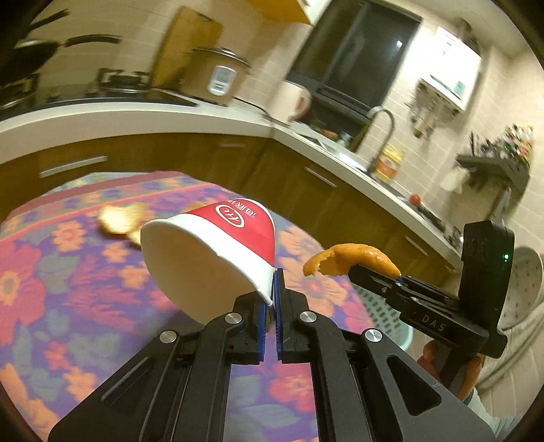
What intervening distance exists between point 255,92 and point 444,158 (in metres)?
1.273

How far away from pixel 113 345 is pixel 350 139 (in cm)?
142.8

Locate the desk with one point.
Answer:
[68, 306]

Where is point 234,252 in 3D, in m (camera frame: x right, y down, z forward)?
(-0.017, 0.012, 0.092)

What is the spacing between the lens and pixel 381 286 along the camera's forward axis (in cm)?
15.8

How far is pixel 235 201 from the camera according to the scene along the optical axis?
0.136 meters

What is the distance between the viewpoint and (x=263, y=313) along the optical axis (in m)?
0.082

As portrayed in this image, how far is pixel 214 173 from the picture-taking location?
674 millimetres

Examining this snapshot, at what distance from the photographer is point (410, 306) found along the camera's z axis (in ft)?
0.396

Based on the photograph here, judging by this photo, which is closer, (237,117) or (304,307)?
(304,307)

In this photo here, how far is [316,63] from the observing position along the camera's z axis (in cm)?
116.4

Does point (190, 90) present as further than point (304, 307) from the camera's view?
Yes

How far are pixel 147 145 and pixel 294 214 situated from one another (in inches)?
26.16

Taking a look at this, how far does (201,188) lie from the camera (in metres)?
0.367

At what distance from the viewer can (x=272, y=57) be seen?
3.224ft

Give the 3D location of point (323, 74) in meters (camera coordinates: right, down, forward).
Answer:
(0.359, -1.044, 1.147)

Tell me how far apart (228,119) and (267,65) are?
83.1 cm

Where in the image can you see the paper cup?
[210,251]

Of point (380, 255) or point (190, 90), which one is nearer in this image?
point (380, 255)
